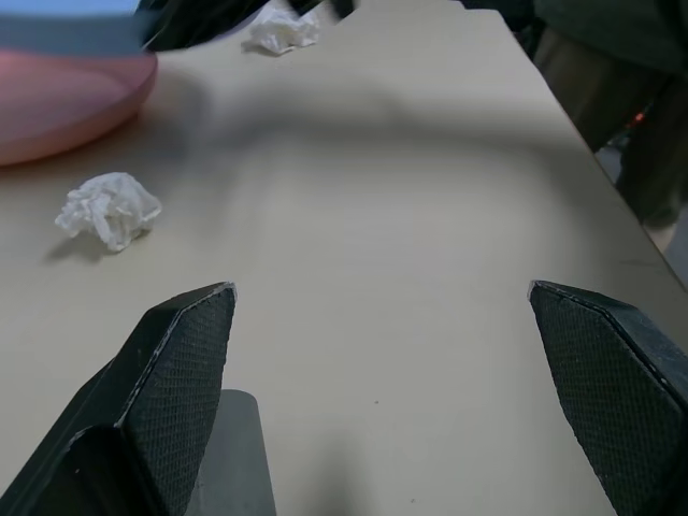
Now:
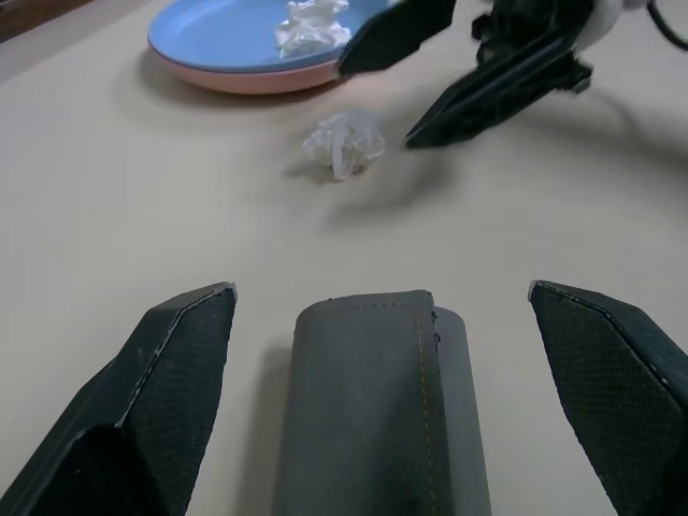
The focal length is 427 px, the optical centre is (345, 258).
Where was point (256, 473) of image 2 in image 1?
out of view
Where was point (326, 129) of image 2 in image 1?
[80, 199]
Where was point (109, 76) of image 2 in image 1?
out of view
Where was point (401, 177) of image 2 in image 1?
[186, 232]
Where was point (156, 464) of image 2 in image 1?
on the gripper
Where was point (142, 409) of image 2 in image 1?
on the gripper
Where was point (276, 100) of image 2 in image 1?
[34, 170]
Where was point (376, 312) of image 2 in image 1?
hidden
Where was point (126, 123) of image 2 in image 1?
out of view
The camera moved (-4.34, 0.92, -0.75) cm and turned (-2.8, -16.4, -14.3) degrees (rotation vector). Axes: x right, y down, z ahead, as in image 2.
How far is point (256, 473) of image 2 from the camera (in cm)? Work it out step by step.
Match in image 1: out of view, so can't triangulate
Estimated depth: about 14.4 cm
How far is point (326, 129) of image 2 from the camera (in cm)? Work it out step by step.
Match in image 1: (80, 199)
Lens distortion: small
Corrected for the turn = (80, 199) rotated by (2.8, 16.4, 14.3) degrees = (246, 143)
Shift in x = 246 - 326 = -80 px
Pixels from centre = 246 - 345 = -99 px
Depth = (focal length * move right - pixels from centre * move ahead) / shift = (427 * (-4.34) - (-99) * (-0.75)) / (-80) = (-1853.18 - 74.25) / (-80) = -1927.43 / (-80) = 24.1 cm
